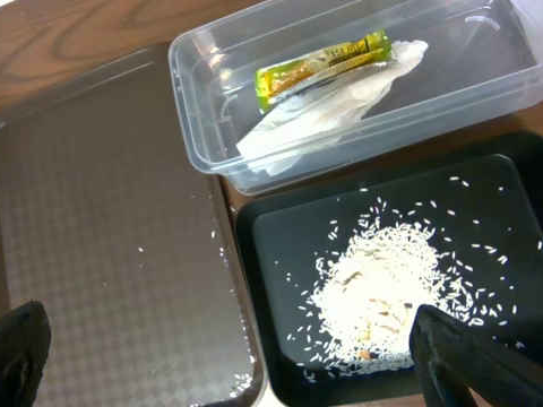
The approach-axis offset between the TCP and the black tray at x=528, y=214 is 0.217 meters.
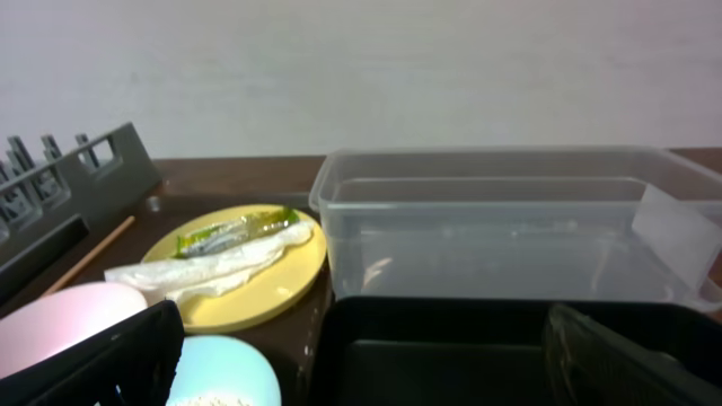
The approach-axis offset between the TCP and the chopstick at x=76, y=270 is 0.245 meters.
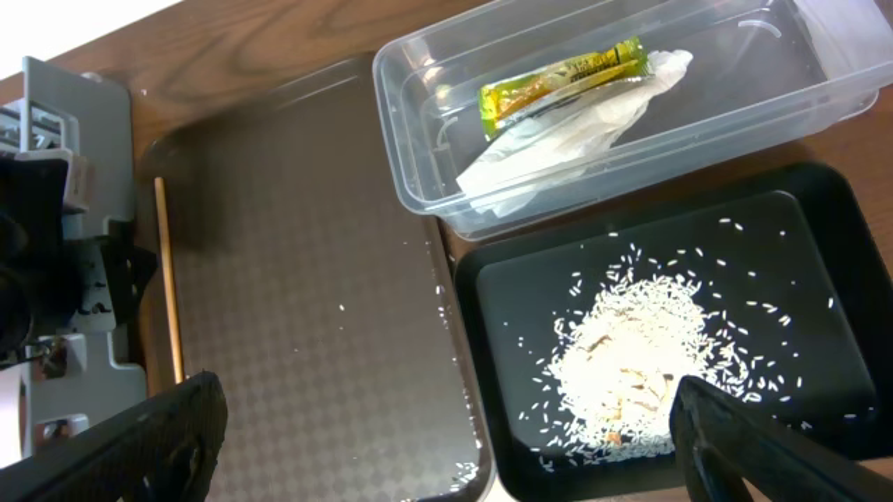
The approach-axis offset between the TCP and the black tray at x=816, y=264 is 0.217 meters.
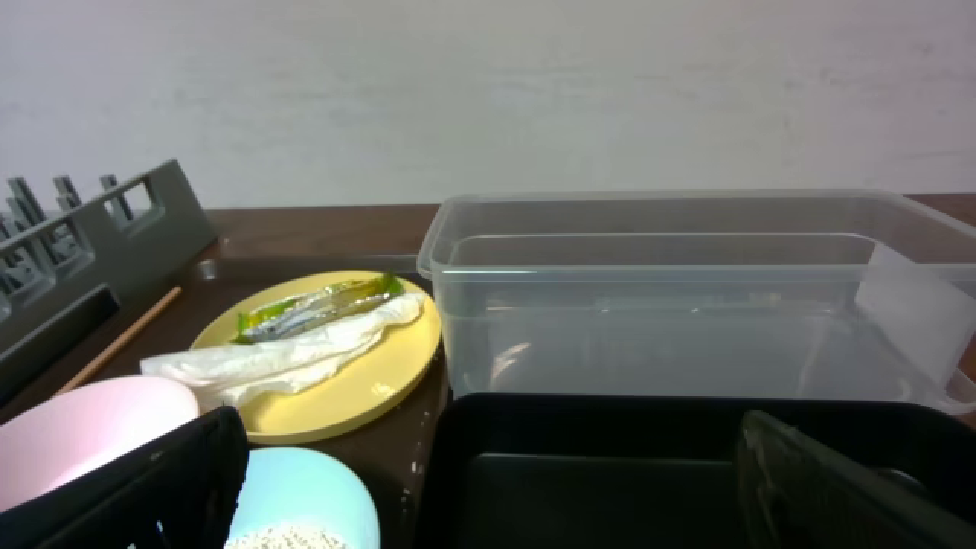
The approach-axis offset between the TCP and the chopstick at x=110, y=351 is 0.256 meters.
